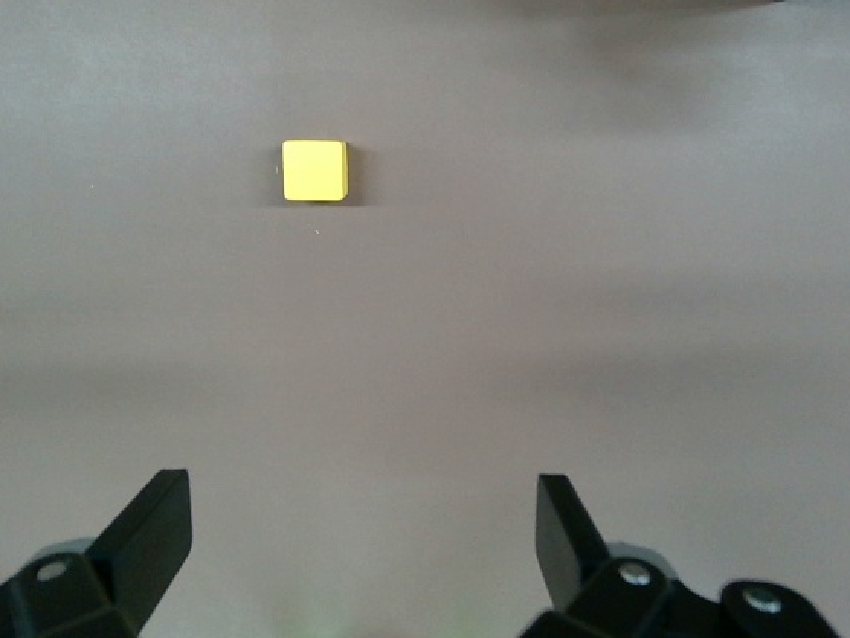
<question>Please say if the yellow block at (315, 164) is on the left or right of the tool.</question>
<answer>Left</answer>
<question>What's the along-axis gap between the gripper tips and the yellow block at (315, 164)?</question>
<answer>0.349 m</answer>
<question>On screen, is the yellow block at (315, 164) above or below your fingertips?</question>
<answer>Above</answer>
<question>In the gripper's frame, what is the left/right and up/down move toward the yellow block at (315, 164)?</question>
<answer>0.064 m to the left and 0.113 m up</answer>
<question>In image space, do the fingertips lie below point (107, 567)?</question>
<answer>No</answer>
